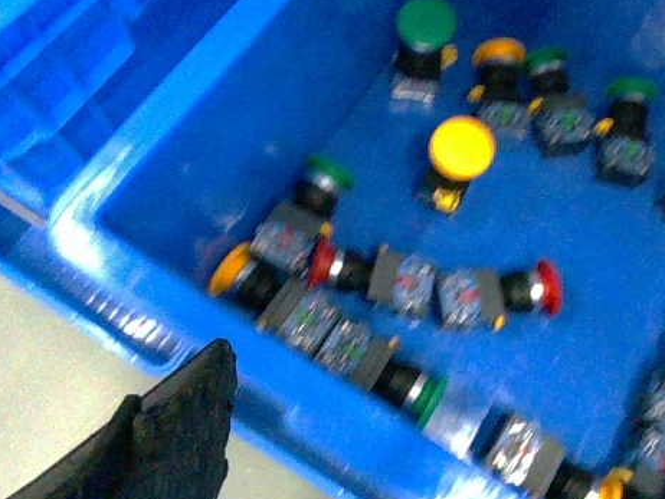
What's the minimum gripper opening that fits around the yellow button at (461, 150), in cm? 3.9cm
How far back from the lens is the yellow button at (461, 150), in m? 0.338m
